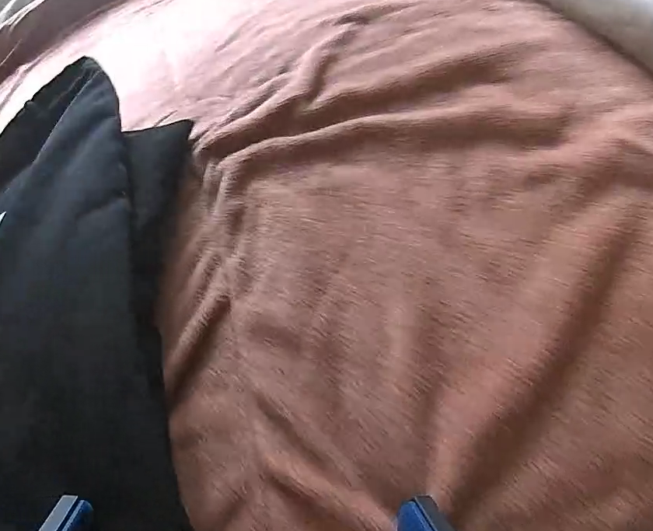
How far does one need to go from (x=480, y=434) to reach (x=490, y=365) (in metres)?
0.018

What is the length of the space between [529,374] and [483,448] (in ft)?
0.072

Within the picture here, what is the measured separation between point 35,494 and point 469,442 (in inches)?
4.99

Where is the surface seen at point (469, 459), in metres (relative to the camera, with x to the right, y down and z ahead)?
(0.036, 0.045, 0.108)

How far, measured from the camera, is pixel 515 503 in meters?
0.101

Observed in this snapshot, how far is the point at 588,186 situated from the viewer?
139 millimetres

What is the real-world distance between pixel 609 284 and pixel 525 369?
0.037 m

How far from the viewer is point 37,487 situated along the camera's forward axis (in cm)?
11.8

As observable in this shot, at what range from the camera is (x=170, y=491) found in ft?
0.392

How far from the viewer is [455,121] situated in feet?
0.563

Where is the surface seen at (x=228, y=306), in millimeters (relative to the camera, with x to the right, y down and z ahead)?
(-32, 13, 158)

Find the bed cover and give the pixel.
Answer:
(486, 242)

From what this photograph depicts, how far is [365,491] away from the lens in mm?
112

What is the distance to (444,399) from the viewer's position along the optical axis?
0.389 feet

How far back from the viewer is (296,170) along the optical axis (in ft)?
0.614
